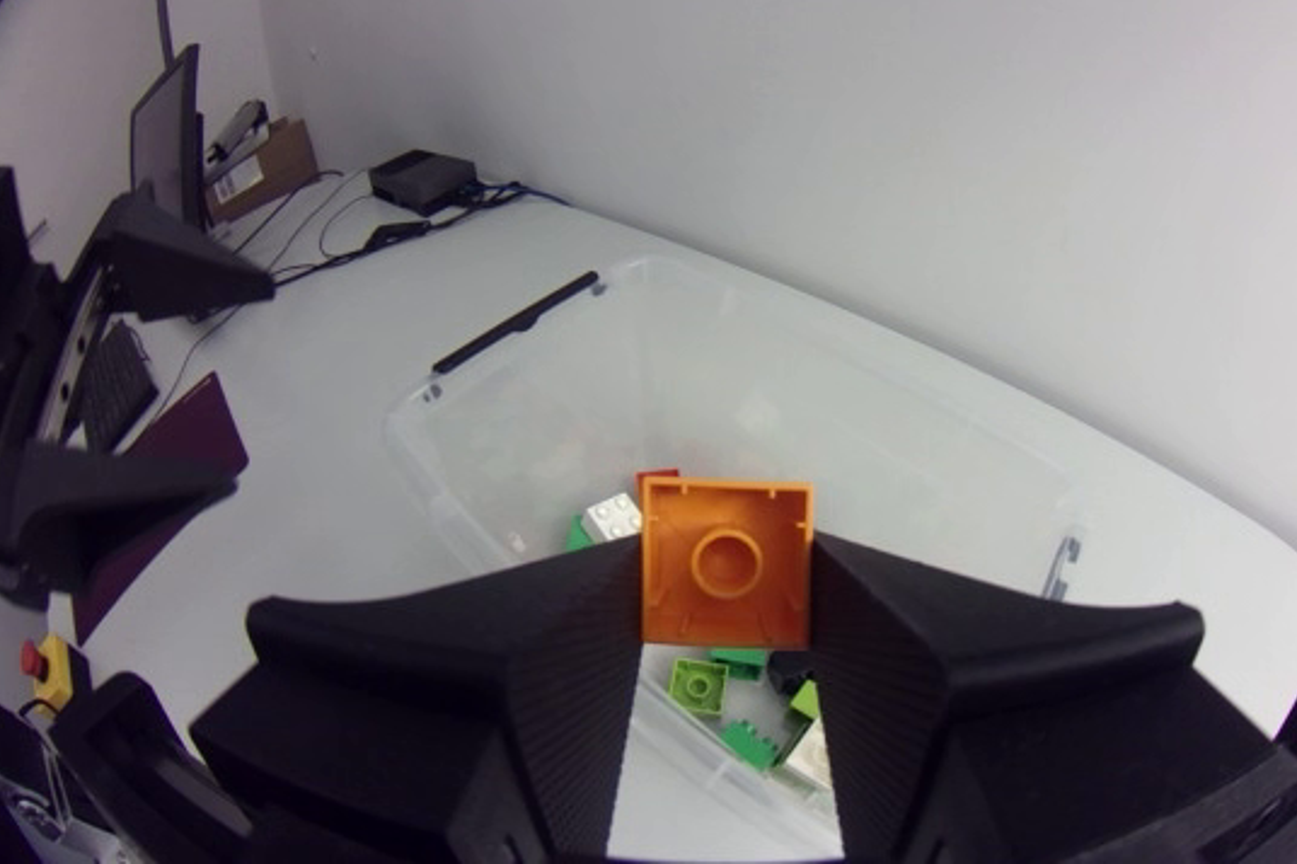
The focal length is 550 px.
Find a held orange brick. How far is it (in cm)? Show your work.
Location: (727, 562)
Edges: (719, 645), (727, 480)
Span in the image = √((727 - 719)² + (645 - 480)²) = 165 px
Physical span ≈ 3.1 cm
Distance from the camera = focal length · physical span / span in the image = 550 · 3.1 / 165 = 10.3 cm
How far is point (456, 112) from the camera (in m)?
0.82
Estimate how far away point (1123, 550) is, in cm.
37.5
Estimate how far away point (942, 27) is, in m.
0.36
